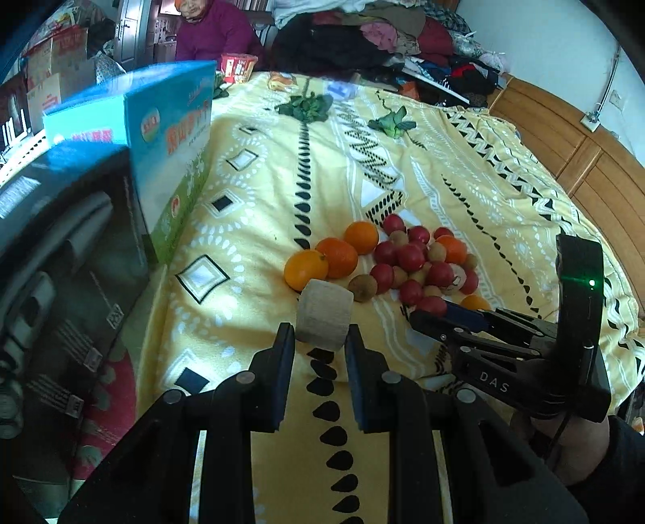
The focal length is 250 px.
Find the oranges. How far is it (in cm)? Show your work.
Location: (306, 269)
Endpoints: (283, 279), (326, 258)
Size in pixels = √((326 - 283)² + (279 - 258)²) = 48 px
True size ≈ 3.9 cm
Depth = focal length × true size / size in pixels = 250 × 3.9 / 48 = 20.3 cm
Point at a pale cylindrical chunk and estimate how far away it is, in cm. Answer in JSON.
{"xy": [324, 318], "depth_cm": 11.2}
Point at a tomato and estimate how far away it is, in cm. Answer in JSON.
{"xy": [432, 304], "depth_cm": 20.3}
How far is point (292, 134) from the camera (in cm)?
38.4
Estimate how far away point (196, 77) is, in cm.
14.3
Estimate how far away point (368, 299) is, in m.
0.21
